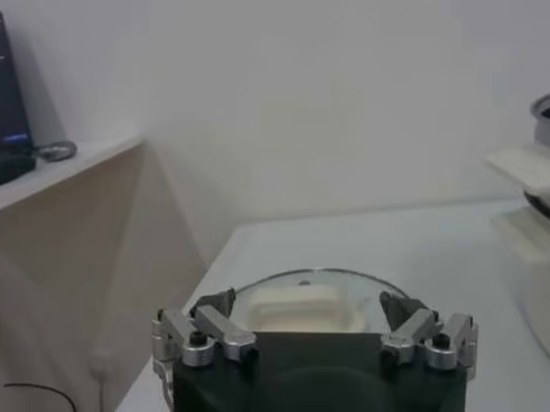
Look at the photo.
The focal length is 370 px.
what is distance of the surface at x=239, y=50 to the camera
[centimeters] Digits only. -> 64.4
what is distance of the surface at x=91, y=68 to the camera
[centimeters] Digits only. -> 71.4
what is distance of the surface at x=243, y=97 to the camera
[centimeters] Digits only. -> 67.2
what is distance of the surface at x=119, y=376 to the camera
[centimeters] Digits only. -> 102.0
